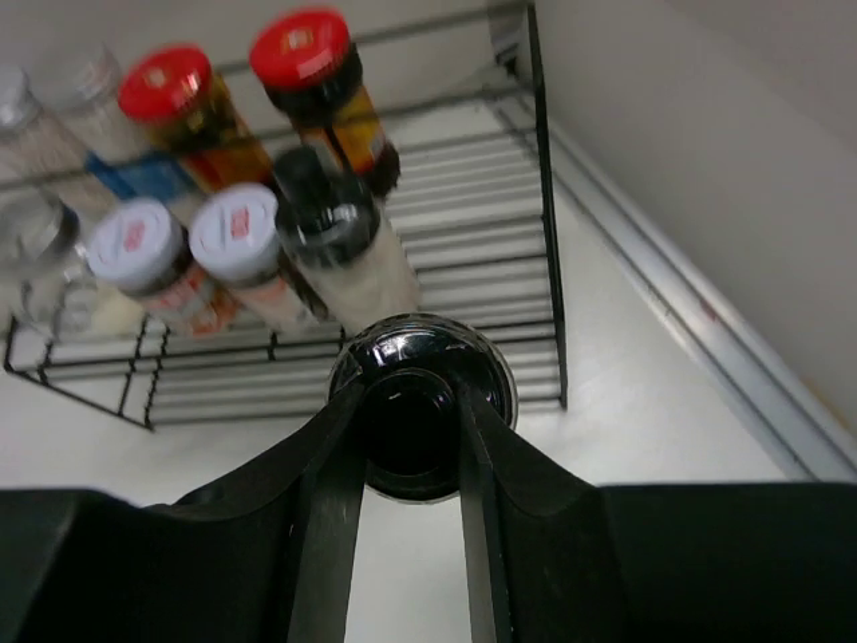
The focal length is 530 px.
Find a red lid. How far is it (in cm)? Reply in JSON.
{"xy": [301, 46], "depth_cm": 31.9}
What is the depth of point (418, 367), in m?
0.15
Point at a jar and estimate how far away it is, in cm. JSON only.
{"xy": [138, 248], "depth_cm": 33.3}
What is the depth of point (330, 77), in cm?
32.1
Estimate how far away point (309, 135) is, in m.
0.35
